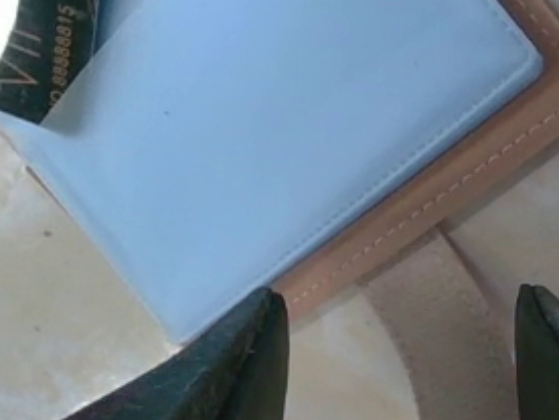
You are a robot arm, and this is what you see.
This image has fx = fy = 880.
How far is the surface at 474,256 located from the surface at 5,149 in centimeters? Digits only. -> 10.1
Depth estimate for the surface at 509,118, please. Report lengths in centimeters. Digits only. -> 13.6
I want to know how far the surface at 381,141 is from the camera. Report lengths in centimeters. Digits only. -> 14.3
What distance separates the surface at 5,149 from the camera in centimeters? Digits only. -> 19.4
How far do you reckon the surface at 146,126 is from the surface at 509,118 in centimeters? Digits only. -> 6.5
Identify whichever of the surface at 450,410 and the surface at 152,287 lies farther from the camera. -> surface at 152,287
